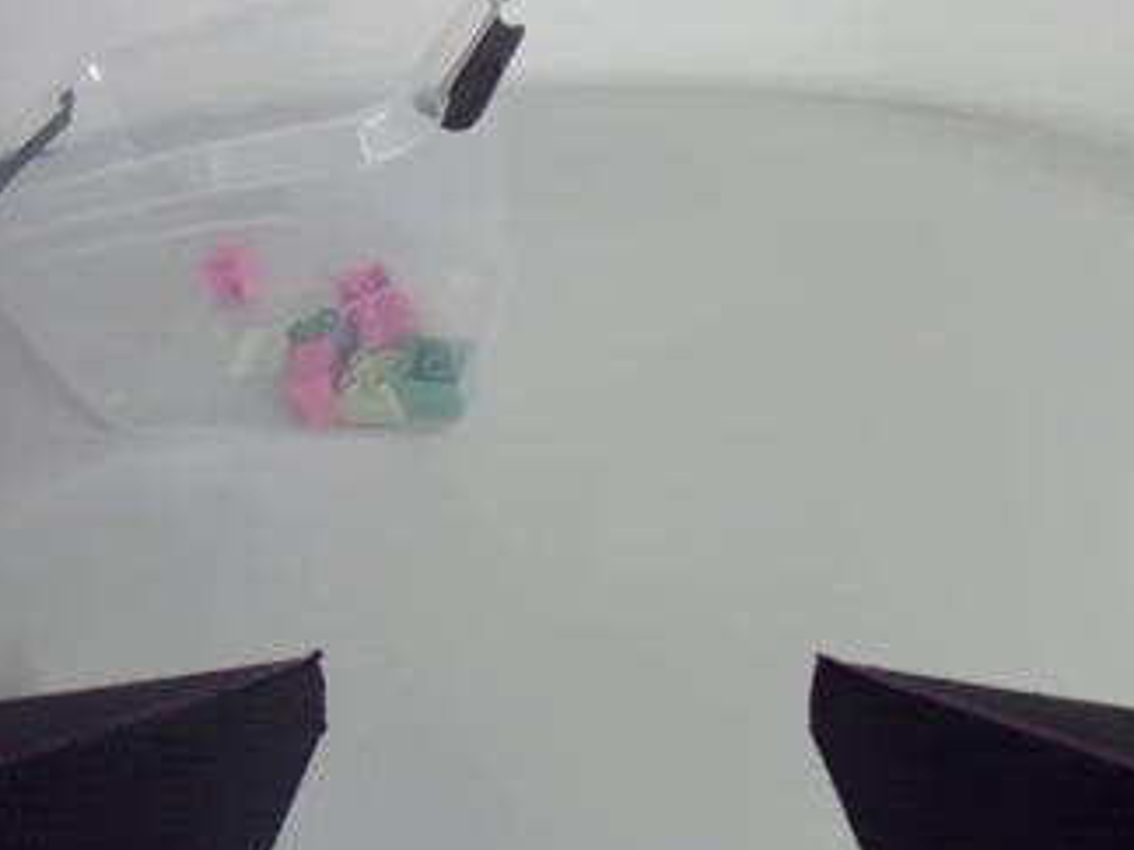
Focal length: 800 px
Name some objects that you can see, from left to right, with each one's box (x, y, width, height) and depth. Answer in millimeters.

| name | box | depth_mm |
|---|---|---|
| pink cube | [200, 245, 62, 59] | 292 |
| pink cube | [290, 374, 50, 53] | 371 |
| pink cube | [350, 290, 70, 60] | 316 |
| teal cube | [396, 339, 70, 81] | 355 |

